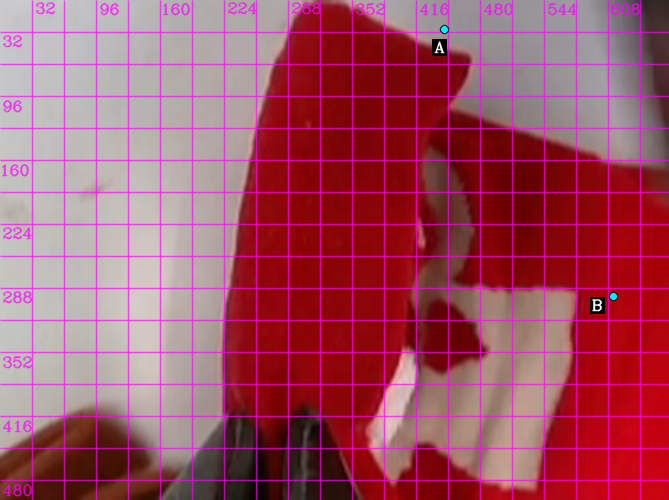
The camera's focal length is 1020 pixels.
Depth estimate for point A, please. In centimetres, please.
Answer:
Looks like 18 centimeters.
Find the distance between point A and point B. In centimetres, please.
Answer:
Around 6 centimeters, point to point.
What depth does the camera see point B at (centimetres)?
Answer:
About 19 centimeters from the camera.
